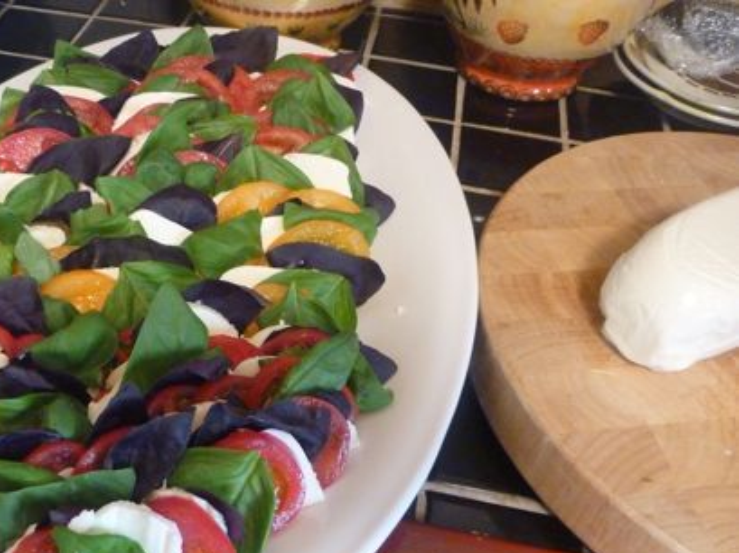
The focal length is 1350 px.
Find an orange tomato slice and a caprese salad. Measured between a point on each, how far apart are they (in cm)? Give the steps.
Orange tomato slice: at (326, 237), depth ≈ 76.3 cm
Caprese salad: at (112, 347), depth ≈ 68.4 cm
Difference across the image ≈ 12.9 cm
Depth difference = 76.3 − 68.4 = 7.9 cm
Total distance = √(difference across the image² + depth difference²) = √(12.9² + 7.9²) = 15.1 cm
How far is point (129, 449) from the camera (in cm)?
61.9
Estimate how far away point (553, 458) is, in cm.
70.2
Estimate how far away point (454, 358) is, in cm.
70.7
